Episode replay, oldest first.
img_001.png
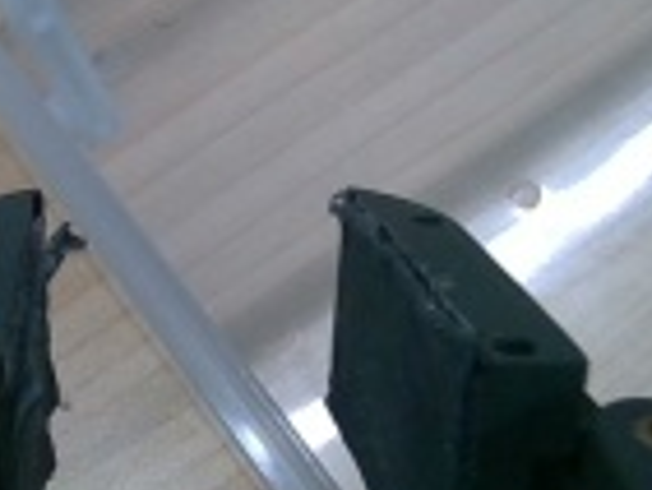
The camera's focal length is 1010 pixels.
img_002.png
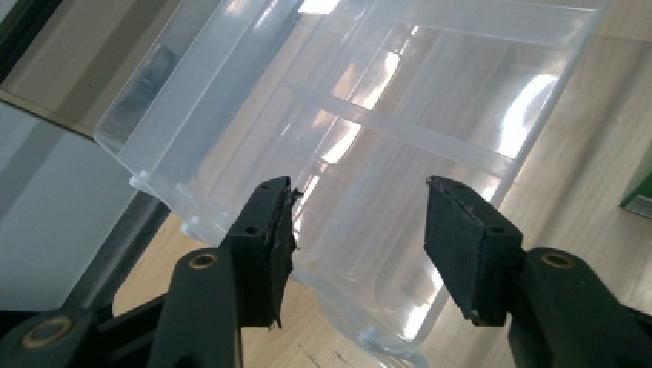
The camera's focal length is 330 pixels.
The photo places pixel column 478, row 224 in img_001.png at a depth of 20.4 centimetres.
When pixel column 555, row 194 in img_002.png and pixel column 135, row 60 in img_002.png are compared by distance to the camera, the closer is pixel column 555, row 194 in img_002.png.
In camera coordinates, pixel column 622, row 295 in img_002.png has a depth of 22.6 centimetres.
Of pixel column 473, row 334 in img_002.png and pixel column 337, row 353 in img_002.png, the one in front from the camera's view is pixel column 473, row 334 in img_002.png.
